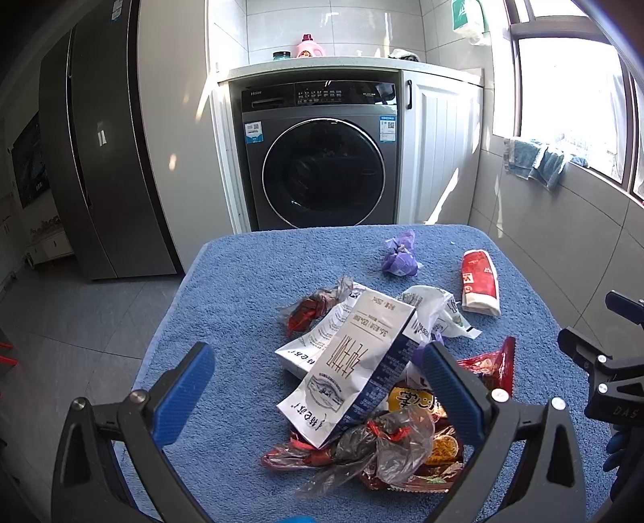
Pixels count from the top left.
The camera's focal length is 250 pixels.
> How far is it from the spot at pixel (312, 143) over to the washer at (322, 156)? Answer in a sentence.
They're about 6.4 cm apart.
